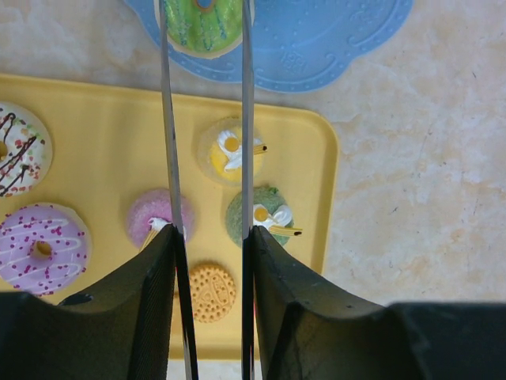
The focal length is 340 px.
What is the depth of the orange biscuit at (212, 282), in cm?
28.9
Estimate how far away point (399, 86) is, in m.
0.304
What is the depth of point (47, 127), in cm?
26.5
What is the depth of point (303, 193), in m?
0.298
